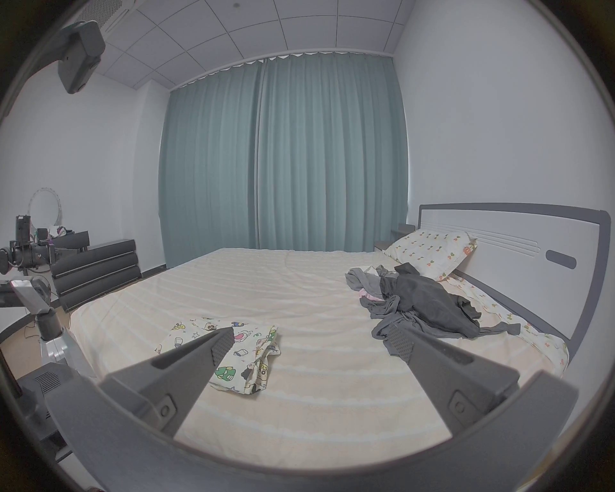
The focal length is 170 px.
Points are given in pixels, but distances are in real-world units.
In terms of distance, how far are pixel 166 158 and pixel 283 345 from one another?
2.877m

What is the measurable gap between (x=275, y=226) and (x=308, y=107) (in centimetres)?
140.0

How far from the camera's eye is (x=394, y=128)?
147.1 cm

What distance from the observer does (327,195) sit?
170.5cm

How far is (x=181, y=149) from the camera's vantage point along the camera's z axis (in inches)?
68.57

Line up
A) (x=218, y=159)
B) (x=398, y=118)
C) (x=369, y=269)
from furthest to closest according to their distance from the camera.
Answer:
(x=218, y=159)
(x=398, y=118)
(x=369, y=269)

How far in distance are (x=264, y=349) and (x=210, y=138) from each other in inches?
93.39

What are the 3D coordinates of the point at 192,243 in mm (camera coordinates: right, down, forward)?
(-1625, -50, 2053)

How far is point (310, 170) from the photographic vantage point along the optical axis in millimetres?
1663

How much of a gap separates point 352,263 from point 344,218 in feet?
2.395

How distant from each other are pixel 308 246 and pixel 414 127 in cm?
171.7

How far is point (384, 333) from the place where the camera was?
1.364ft

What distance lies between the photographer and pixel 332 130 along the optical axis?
1543 millimetres

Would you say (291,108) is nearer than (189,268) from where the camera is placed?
No

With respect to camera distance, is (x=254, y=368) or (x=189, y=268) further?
(x=189, y=268)

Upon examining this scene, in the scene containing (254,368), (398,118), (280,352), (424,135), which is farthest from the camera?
(398,118)

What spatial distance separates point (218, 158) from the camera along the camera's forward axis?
5.682 feet

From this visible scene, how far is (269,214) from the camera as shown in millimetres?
1804

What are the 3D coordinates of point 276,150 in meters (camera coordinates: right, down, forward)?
(-0.339, -1.058, 1.646)

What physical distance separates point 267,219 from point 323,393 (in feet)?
5.656

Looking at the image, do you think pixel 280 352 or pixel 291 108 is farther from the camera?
pixel 291 108

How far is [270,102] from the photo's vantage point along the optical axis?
151.7 cm

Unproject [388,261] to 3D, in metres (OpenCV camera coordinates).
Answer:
(0.604, 0.111, 1.153)
